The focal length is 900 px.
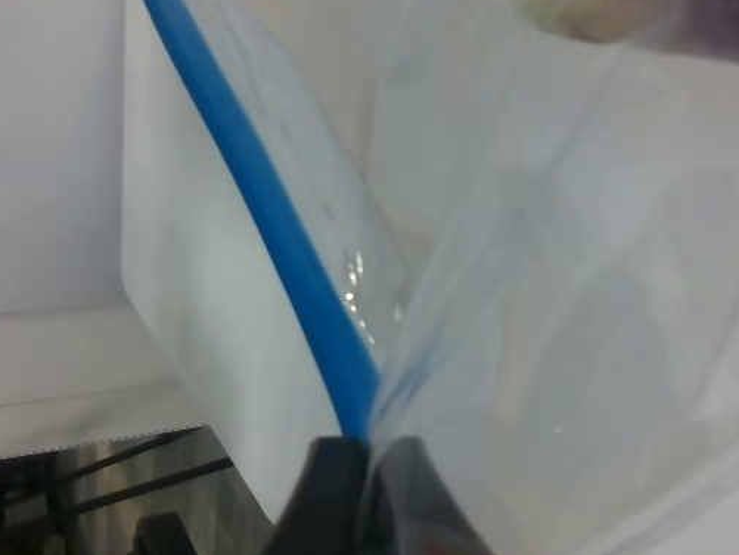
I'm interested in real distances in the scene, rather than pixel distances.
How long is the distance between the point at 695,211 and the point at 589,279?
0.05 metres

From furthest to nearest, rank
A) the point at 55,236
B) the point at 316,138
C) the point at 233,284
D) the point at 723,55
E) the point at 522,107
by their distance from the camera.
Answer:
the point at 55,236, the point at 233,284, the point at 316,138, the point at 522,107, the point at 723,55

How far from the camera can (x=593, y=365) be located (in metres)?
0.30

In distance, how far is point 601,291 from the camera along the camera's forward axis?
0.978ft

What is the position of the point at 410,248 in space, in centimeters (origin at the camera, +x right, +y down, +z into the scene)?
(1.8, -1.2, 38.8)

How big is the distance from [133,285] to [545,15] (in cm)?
58.0

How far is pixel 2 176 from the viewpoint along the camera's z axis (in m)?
0.82

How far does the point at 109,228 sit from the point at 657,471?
0.71 meters

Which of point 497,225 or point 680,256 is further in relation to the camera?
point 497,225

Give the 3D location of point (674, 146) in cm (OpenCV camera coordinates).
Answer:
(9.0, -3.8, 26.9)

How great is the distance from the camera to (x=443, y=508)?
0.317ft

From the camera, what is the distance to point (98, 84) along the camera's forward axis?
0.82 metres

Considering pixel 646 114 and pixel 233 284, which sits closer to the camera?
pixel 646 114

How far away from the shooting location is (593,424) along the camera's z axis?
1.004 ft

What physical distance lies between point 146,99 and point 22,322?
74.8cm

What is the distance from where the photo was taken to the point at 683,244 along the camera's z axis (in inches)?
10.55

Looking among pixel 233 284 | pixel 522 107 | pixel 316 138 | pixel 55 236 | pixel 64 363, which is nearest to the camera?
pixel 522 107

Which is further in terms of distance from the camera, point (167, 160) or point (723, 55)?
point (167, 160)

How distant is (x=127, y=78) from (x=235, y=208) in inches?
10.33

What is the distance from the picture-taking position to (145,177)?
75.0cm

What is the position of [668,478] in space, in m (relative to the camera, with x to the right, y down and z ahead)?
(0.092, 0.062, 0.281)

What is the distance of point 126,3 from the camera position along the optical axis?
2.531 feet

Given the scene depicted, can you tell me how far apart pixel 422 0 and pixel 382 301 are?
5.21 inches
